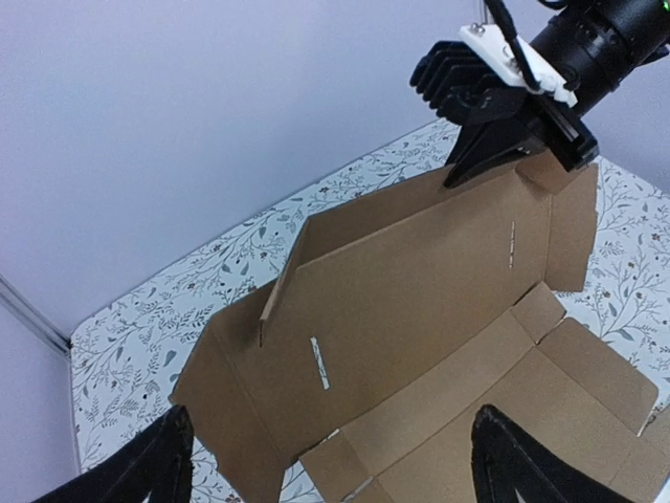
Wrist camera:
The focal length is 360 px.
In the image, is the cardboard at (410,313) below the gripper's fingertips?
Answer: No.
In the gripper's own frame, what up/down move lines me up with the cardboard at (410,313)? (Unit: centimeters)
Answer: 10 centimeters down.
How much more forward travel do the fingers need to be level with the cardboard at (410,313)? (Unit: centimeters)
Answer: Approx. 19 centimeters.
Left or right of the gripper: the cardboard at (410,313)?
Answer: Right.
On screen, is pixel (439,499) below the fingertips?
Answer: Yes.
